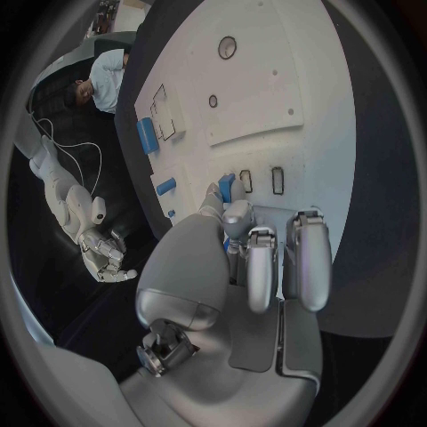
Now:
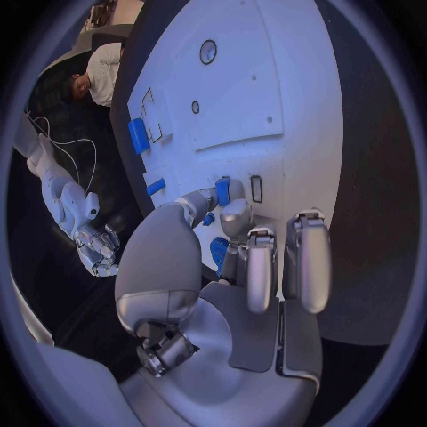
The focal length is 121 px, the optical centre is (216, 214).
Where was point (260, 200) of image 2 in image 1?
[281, 192]
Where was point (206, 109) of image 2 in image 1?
[225, 103]
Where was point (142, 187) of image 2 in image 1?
[149, 189]
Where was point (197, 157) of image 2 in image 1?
[213, 152]
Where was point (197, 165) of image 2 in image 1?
[213, 161]
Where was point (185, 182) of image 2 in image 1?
[198, 181]
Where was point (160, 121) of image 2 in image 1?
[173, 117]
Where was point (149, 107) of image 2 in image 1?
[160, 104]
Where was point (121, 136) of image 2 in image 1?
[126, 139]
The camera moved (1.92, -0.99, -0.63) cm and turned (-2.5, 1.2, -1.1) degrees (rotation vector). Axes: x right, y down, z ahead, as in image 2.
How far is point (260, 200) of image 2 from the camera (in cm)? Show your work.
Same point in image 1: (281, 192)
Lens distortion: too large to triangulate
Depth ≈ 12.0 cm
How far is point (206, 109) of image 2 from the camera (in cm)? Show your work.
Same point in image 1: (225, 103)
Lens distortion: too large to triangulate
Depth ≈ 10.9 cm
